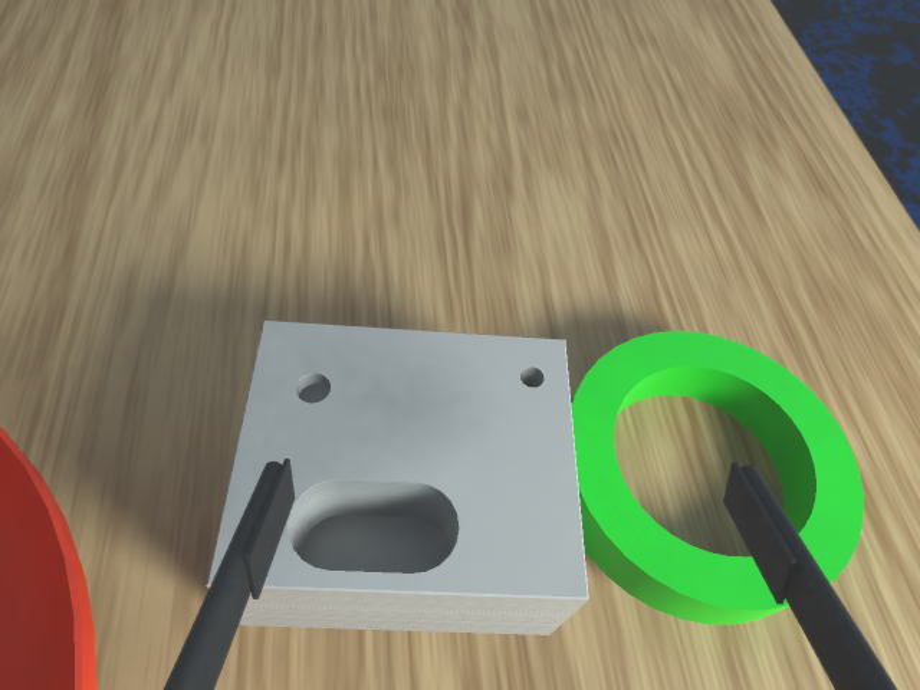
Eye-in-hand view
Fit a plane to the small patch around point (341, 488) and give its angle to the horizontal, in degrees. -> 90
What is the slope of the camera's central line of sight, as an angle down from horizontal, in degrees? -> 56
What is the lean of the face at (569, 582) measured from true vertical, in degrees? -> 90
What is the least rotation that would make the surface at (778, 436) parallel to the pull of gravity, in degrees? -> 0
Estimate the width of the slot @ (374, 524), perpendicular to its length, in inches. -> 1
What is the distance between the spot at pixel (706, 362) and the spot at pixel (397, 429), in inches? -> 5
